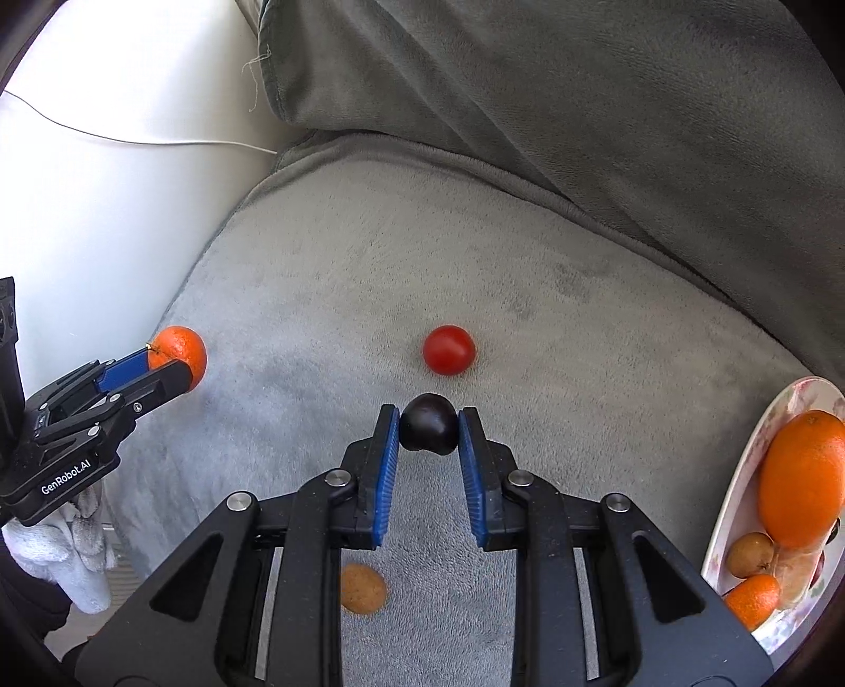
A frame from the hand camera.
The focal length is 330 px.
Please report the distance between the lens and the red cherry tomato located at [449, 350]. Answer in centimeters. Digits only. 15.2
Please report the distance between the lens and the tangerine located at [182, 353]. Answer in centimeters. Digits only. 14.6
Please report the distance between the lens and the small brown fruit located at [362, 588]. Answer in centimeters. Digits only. 11.4
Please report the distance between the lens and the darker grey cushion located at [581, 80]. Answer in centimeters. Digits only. 9.8
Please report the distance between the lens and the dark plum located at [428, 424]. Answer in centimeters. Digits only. 11.9
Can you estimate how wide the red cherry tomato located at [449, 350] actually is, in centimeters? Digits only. 2.6
